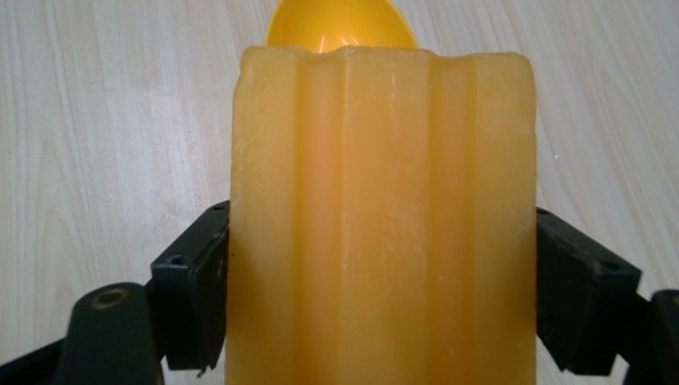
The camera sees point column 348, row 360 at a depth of 2.8 inches.
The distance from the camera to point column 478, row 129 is 2.9 inches.
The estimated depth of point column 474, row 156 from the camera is 2.9 inches.
